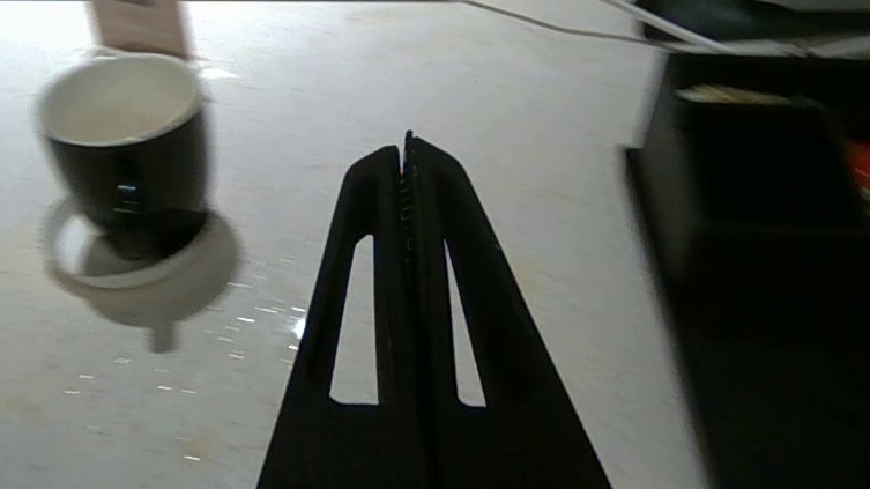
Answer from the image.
**What's the cup's width? [millimeters] Return JSON.**
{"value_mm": 82}

**Looking at this photo, what's the depth of the cup? [millimeters] Return JSON.**
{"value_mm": 427}

**Looking at this picture, how long is the cup? [millimeters] Return JSON.**
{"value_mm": 121}

